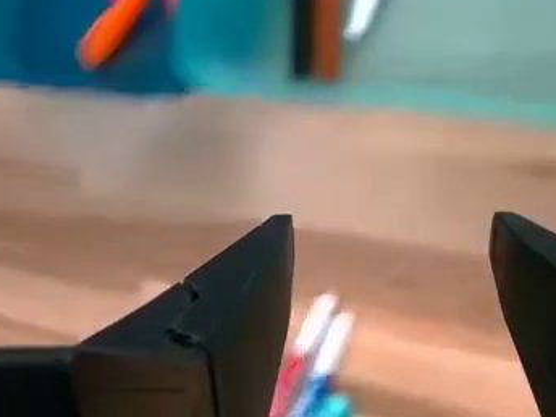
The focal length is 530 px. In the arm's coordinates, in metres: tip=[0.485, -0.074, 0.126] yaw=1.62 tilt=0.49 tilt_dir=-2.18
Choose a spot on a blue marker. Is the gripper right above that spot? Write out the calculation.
Blue marker: pixel (330, 354)
Where the gripper would land: (486, 172)
Error right in the image ≈ -0.071 m
Error up in the image ≈ -0.093 m
Image right, in the arm's axes = (cos(yaw), sin(yaw)) = (cos(1.62), sin(1.62)) = (-0.049, 0.999)
Image up, in the arm's axes = (-sin(yaw), cos(yaw)) = (-0.999, -0.049)
Move = error right × image right + error up × image up = -0.071 × (-0.049, 0.999) + (-0.093) × (-0.999, -0.049) = (0.096, -0.066) m
New position = tip + move = (0.485, -0.074) + (0.096, -0.066) = (0.581, -0.140) m
Length of the move = √(0.096² + (-0.066)²) = 0.116 m
Lined up (within 0.02 m)? 0.116 ≥ 0.02, so no
